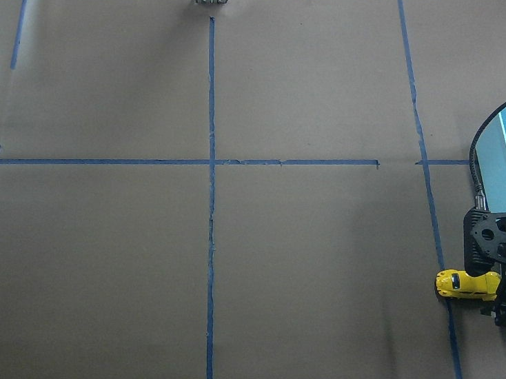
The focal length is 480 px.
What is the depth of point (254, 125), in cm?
92.7
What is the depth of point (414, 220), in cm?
86.0
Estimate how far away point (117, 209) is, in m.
0.86
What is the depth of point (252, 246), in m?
0.84
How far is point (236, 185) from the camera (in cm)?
88.4
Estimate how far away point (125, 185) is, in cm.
88.0
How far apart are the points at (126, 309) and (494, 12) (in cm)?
97.4
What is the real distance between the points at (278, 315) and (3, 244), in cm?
48.7
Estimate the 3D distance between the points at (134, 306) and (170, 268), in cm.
8.7
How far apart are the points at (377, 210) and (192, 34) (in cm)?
51.7
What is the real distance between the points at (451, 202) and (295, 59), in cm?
41.2
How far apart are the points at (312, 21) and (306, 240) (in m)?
0.49
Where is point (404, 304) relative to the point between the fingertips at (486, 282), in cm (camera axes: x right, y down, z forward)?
-9.4, 4.7, 7.8
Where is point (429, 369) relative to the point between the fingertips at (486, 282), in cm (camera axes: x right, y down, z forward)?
-6.9, 14.4, 4.1
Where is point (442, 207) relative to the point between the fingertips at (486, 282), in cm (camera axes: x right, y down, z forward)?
-0.3, -11.8, 13.9
